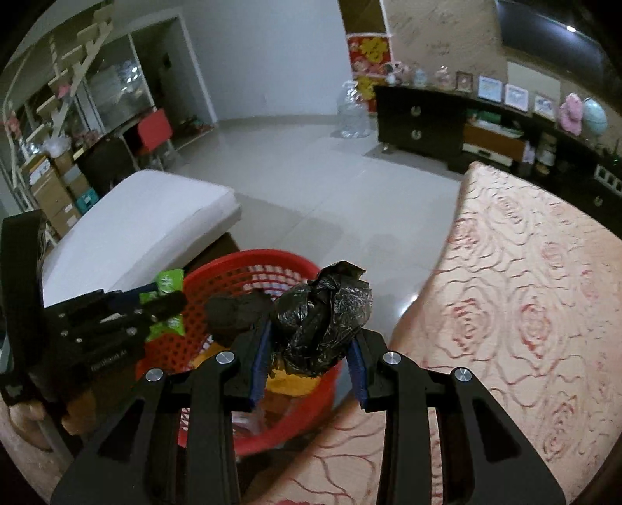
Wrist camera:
* **closest to lens, the green packet at 169,281 or the black plastic bag at 318,316:** black plastic bag
* **the black plastic bag at 318,316 width estimate (mm):** 51
